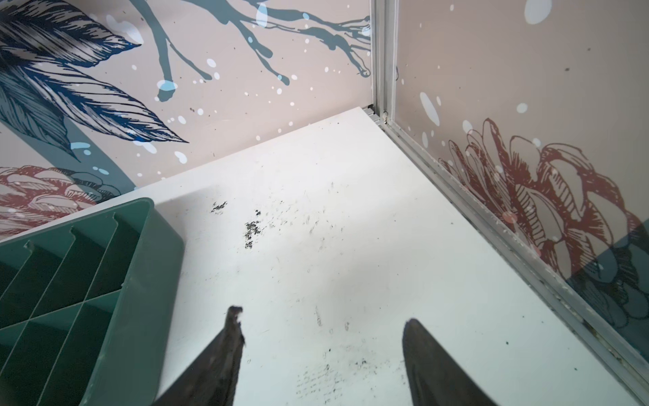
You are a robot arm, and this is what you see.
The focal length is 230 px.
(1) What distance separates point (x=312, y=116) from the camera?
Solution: 20.4 inches
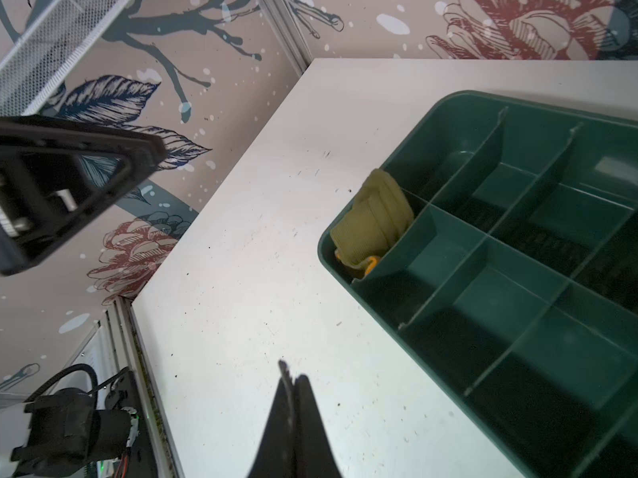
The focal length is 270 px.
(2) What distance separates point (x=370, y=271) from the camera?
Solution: 11.2 inches
